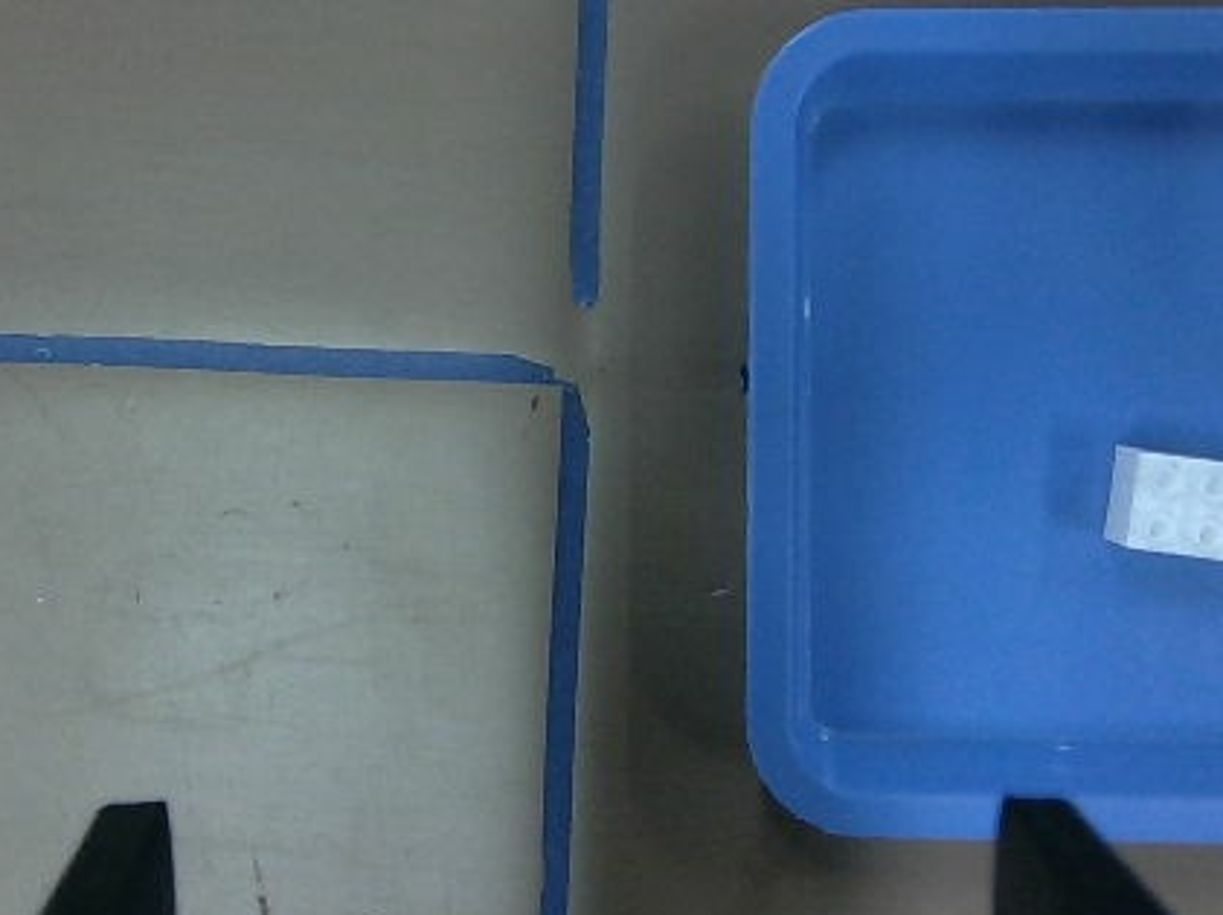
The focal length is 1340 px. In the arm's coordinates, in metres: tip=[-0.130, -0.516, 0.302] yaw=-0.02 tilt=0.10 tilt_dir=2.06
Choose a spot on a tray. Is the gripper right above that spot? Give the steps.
Tray: at (1055, 236)
Spot straight below the gripper: (566, 474)
Gap right in the image ≈ 0.167 m
Gap up in the image ≈ 0.080 m
Image right, in the arm's axes = (cos(yaw), sin(yaw)) = (cos(-0.02), sin(-0.02)) = (1.000, -0.020)
Image up, in the arm's axes = (-sin(yaw), cos(yaw)) = (0.020, 1.000)
Move = gap right × image right + gap up × image up = 0.167 × (1.000, -0.020) + 0.080 × (0.020, 1.000) = (0.169, 0.077) m
Goal = tip + move = (-0.130, -0.516) + (0.169, 0.077) = (0.039, -0.439) m
Distance to move = √(0.169² + 0.077²) = 0.186 m
Lined up (within 0.02 m)? 0.186 ≥ 0.02, so no
